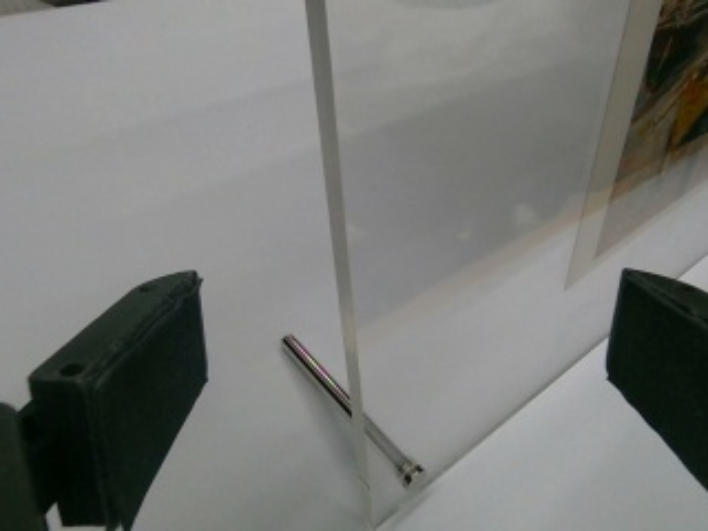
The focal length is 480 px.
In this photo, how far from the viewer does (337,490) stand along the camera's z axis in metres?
0.148

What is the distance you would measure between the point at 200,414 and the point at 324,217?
0.353ft

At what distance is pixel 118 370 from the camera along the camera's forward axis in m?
0.067

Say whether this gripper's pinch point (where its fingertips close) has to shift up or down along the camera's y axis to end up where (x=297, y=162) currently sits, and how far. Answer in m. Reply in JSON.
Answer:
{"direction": "up", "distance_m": 0.063}

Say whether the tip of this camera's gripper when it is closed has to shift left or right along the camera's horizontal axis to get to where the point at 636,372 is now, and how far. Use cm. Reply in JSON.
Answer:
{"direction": "right", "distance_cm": 4.3}

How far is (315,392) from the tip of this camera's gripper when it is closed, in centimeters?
7.1

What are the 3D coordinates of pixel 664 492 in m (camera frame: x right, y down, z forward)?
(0.100, 0.073, 0.153)

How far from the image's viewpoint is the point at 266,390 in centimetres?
16.9

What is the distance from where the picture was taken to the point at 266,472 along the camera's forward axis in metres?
0.150

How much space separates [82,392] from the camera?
61 millimetres

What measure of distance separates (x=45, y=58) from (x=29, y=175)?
0.130 metres

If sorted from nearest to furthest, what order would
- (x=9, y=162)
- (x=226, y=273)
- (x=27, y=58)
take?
(x=226, y=273) < (x=9, y=162) < (x=27, y=58)

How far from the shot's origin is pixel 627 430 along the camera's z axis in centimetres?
16.7

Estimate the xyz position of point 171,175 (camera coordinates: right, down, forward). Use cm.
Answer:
(-9.3, -4.5, 24.3)

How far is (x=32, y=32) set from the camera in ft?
1.115

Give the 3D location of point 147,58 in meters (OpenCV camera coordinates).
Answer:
(-0.140, -0.140, 0.324)

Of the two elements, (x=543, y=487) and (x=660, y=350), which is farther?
(x=543, y=487)

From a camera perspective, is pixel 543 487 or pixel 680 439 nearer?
pixel 680 439

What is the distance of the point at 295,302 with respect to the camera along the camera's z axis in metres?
0.196

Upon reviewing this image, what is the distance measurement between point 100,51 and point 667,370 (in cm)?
37.3

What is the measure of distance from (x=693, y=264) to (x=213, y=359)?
22.2cm

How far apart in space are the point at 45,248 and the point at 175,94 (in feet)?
0.446

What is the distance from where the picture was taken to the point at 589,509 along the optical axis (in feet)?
0.483

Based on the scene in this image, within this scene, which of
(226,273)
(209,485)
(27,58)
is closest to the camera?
(209,485)

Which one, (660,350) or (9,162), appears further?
(9,162)

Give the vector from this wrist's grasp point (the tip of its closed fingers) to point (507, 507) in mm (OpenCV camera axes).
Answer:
(38, 67, 34)

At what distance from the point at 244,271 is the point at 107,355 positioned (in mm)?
139
